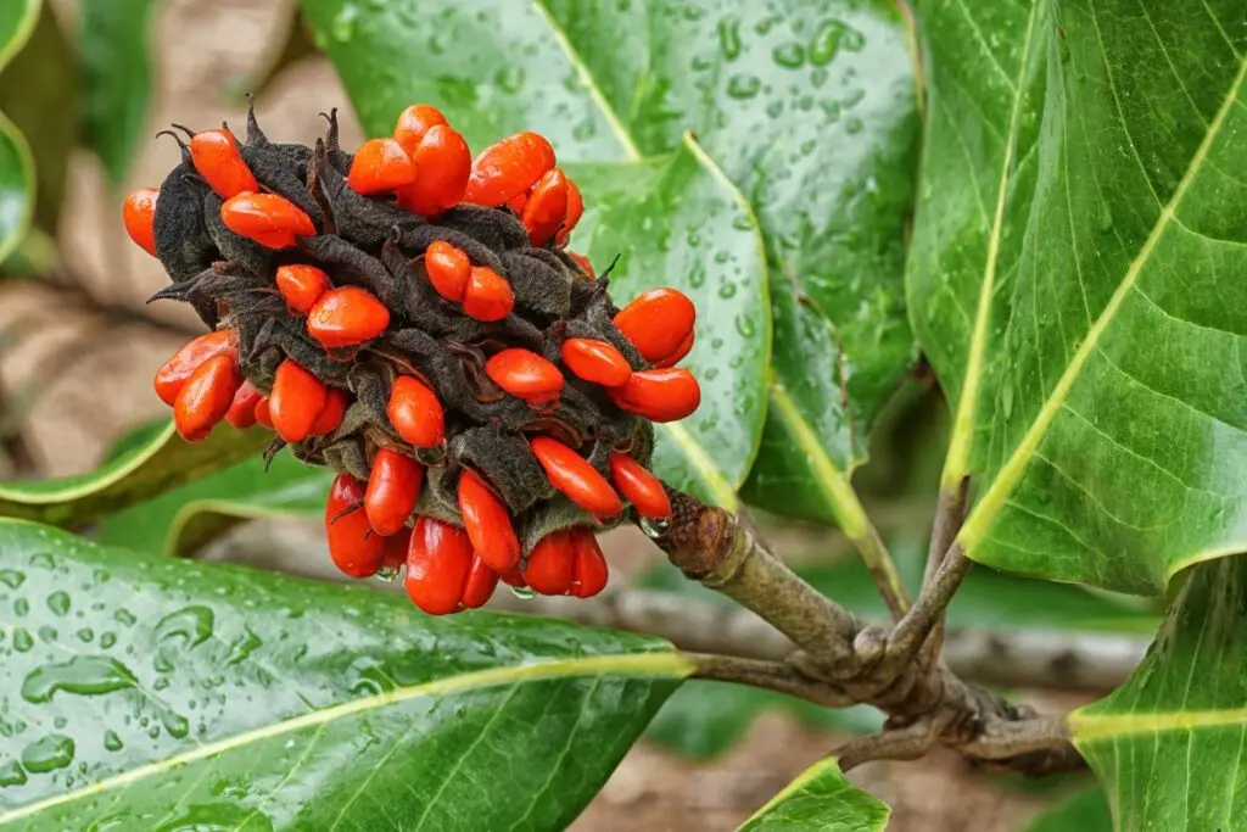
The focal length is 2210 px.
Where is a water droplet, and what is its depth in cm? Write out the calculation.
Location: (76, 679)
Edges: (21, 685), (133, 674)
Span in the image = √((133 - 21)² + (685 - 674)²) = 113 px
True span ≈ 1.5 cm
Distance = focal length × true span / span in the image = 2210 × 1.5 / 113 = 29.3 cm
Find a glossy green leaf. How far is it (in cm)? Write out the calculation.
Location: (689, 267)
Edges: (653, 157), (734, 500)
Span in the image = √((734 - 653)² + (500 - 157)²) = 352 px
True span ≈ 5.4 cm
Distance = focal length × true span / span in the image = 2210 × 5.4 / 352 = 33.9 cm
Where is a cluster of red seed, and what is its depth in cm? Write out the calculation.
Location: (413, 355)
Edges: (178, 140), (663, 519)
Span in the image = √((663 - 178)² + (519 - 140)²) = 616 px
True span ≈ 7.2 cm
Distance = focal length × true span / span in the image = 2210 × 7.2 / 616 = 25.8 cm
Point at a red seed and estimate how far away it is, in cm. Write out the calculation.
Location: (487, 523)
Edges: (464, 470), (508, 568)
Span in the image = √((508 - 464)² + (568 - 470)²) = 107 px
True span ≈ 1.2 cm
Distance = focal length × true span / span in the image = 2210 × 1.2 / 107 = 24.8 cm
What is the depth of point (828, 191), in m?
0.35
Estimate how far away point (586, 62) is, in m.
0.37
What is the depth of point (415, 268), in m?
0.26
